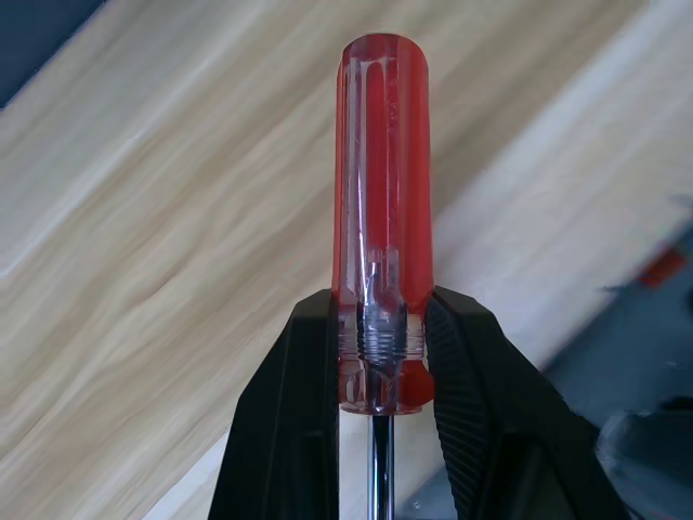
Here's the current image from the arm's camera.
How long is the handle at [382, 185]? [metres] approximately 0.09m
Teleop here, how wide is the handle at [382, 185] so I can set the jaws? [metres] approximately 0.02m
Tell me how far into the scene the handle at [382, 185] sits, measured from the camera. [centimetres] approximately 10cm
